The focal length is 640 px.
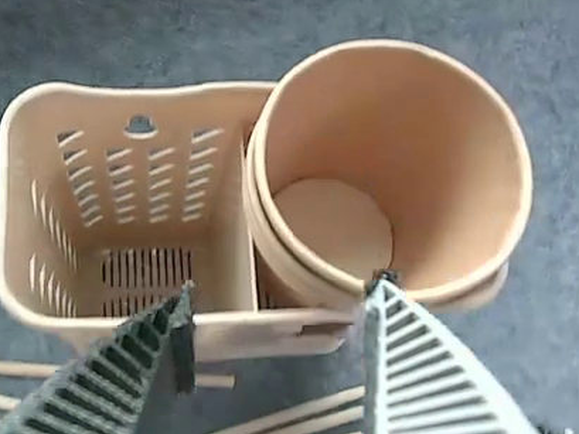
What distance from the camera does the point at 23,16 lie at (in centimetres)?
36.6

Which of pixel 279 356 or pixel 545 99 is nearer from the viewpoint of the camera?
pixel 279 356

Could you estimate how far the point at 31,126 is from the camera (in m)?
0.185

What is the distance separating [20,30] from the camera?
363 millimetres

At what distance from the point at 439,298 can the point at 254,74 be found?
236 millimetres

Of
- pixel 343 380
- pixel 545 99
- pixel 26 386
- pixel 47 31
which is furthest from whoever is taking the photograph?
pixel 545 99

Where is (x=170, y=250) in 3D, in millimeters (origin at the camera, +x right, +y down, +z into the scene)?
(-62, 18, 330)

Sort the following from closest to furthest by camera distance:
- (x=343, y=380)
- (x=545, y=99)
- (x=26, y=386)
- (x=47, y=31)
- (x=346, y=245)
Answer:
1. (x=346, y=245)
2. (x=26, y=386)
3. (x=343, y=380)
4. (x=47, y=31)
5. (x=545, y=99)

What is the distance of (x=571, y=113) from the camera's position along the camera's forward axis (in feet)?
1.335

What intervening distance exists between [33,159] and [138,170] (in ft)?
0.174

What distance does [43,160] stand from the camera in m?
0.204

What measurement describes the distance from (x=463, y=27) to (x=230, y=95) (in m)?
0.262

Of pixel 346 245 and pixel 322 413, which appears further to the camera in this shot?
pixel 322 413

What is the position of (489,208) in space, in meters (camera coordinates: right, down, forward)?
(0.059, -0.003, 0.197)

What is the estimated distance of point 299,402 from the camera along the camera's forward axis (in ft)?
1.063

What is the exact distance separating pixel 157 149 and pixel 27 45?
0.610 ft

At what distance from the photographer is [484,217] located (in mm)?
198

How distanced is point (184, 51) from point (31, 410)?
31.3 cm

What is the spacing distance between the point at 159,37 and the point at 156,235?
13.2 cm

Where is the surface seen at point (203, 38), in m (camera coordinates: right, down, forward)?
(-0.052, -0.107, 0.381)

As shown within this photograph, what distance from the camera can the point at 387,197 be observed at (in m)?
0.247

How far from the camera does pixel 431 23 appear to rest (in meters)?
0.412

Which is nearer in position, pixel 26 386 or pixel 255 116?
pixel 255 116
